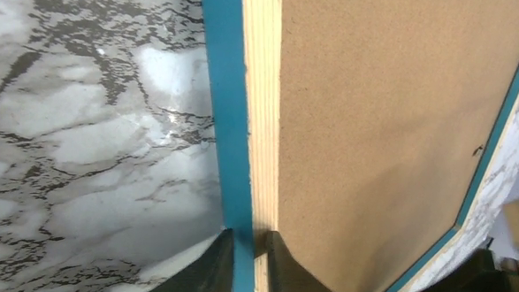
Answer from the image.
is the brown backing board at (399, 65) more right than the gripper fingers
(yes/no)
yes
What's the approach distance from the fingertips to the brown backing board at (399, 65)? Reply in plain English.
Along where the gripper points, the separation between its tips and the brown backing board at (399, 65) is 0.085 meters.
